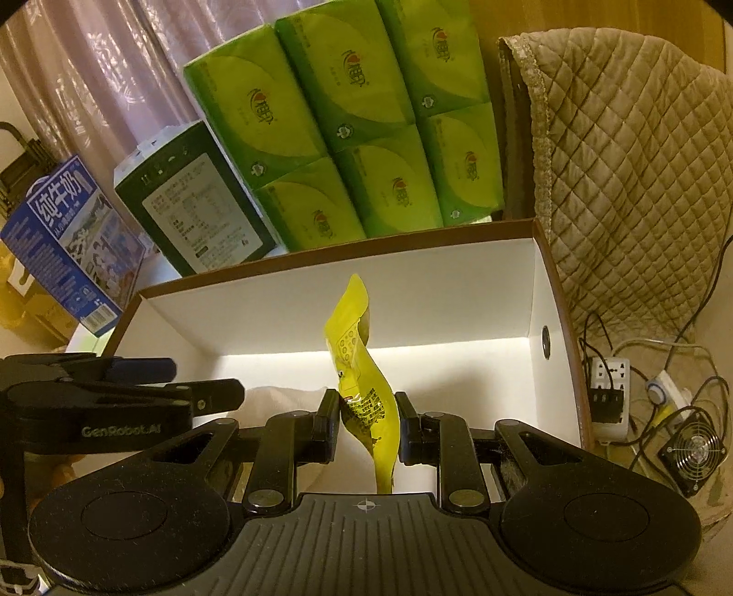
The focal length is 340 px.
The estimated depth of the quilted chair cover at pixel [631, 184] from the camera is 323 millimetres.
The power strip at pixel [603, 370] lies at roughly 478 millimetres from the camera.
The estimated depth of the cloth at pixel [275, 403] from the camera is 249 millimetres.
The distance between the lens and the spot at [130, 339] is 267 millimetres.
